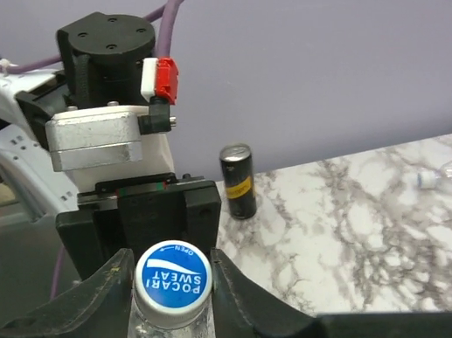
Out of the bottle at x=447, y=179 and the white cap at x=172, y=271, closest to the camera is the white cap.
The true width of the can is 5.0 cm.
